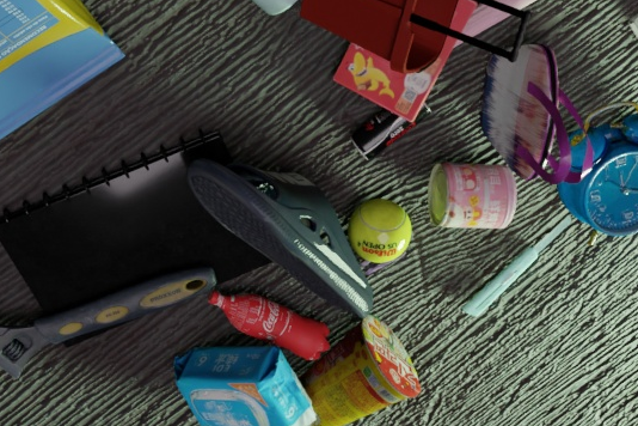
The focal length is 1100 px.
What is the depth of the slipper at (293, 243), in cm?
107.3
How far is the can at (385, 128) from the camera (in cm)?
109.2
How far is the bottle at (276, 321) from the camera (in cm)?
115.0
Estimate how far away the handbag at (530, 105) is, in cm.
105.3
